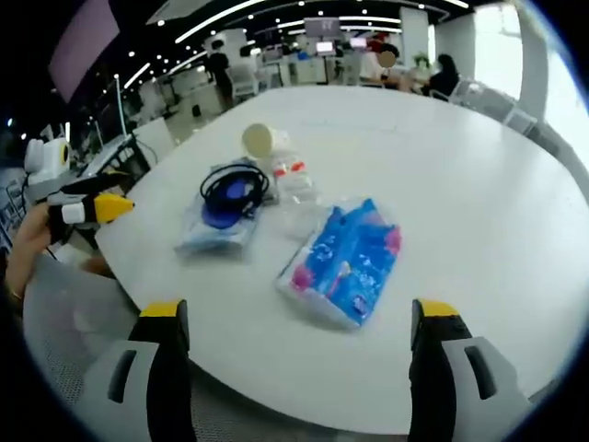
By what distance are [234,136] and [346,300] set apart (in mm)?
526

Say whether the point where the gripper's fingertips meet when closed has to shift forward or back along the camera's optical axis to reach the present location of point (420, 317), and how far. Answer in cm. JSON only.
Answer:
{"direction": "back", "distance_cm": 5.3}

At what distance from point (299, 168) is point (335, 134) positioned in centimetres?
23.1

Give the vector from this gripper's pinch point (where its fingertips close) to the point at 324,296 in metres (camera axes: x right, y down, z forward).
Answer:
(0.010, 0.010, 0.023)

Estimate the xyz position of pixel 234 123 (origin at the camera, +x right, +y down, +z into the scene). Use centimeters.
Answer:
(-22.9, -33.2, 61.0)

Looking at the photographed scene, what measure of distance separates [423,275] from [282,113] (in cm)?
62.1

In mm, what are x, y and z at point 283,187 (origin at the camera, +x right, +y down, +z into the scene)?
(-19, -39, 253)

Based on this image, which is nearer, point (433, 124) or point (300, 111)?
point (433, 124)

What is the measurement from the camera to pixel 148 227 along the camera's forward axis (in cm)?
30.3

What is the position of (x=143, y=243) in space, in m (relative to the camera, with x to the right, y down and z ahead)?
(-0.291, 0.049, 0.277)

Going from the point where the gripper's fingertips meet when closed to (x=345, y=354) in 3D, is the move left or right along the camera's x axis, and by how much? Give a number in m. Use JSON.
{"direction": "right", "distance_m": 0.032}

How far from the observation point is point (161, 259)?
0.248 meters

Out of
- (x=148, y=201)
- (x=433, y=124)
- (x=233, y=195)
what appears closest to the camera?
(x=233, y=195)

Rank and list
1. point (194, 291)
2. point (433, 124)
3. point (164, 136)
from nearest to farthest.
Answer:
point (194, 291) → point (433, 124) → point (164, 136)

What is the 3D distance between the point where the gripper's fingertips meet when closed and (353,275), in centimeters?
6.9

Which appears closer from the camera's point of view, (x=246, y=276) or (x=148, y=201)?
(x=246, y=276)

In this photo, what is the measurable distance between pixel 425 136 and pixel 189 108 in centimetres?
512.8

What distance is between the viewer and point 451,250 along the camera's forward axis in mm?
192

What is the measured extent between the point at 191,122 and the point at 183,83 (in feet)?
3.736

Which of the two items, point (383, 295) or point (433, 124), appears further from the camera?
point (433, 124)

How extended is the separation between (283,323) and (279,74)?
3.751 m

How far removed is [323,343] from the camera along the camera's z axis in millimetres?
155

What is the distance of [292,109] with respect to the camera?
2.044 feet

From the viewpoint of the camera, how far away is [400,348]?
0.135 m

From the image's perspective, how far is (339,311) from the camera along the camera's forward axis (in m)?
0.157

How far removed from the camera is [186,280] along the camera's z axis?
220 mm

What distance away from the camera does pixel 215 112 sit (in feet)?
12.057
